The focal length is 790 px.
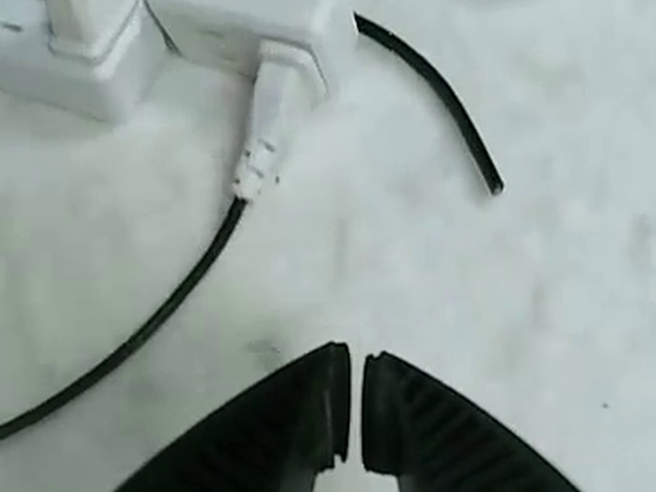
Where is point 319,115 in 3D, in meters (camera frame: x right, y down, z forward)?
(-0.002, -0.035, 0.215)

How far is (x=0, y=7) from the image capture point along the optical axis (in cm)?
22.0

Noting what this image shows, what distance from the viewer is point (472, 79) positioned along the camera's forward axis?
8.53 inches

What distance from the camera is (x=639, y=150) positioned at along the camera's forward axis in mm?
201

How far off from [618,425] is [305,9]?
0.125m

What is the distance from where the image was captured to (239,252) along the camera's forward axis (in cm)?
19.7

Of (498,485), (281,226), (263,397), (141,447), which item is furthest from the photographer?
(281,226)

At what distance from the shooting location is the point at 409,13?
0.754 feet

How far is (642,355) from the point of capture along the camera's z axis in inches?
6.90

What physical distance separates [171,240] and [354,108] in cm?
6.0

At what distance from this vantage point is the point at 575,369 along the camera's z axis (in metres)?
0.175

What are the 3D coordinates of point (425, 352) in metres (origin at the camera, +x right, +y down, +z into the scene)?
(0.022, 0.024, 0.180)

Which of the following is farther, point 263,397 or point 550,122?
point 550,122

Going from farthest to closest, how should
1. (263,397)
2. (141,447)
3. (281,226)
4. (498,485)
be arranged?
1. (281,226)
2. (141,447)
3. (263,397)
4. (498,485)

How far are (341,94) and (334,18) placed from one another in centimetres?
2.1

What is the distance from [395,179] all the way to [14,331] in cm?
9.9

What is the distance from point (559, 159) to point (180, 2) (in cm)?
10.6

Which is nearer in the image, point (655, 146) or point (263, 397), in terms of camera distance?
point (263, 397)

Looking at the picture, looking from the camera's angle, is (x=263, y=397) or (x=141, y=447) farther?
(x=141, y=447)

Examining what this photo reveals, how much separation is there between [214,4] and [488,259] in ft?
0.312

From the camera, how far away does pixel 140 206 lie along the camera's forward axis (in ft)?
0.677

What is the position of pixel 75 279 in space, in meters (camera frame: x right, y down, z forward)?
(-0.061, 0.008, 0.198)

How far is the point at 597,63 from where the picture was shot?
21.6cm
